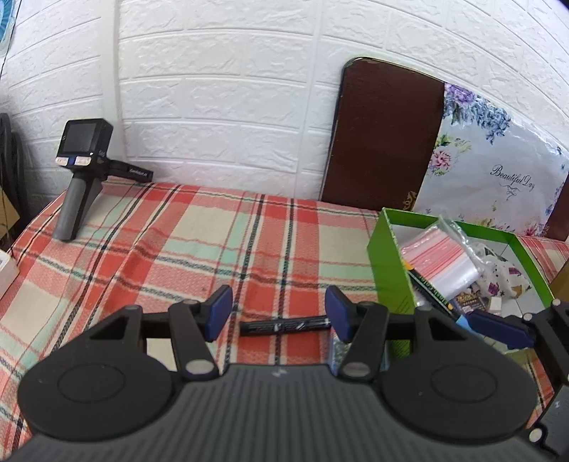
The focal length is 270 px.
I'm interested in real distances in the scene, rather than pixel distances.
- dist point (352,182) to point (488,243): 25.9 centimetres
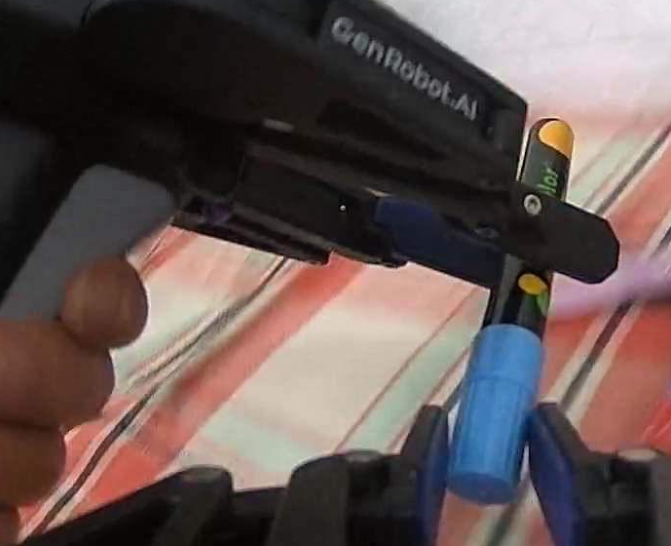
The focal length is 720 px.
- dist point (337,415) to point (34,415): 21.6 centimetres
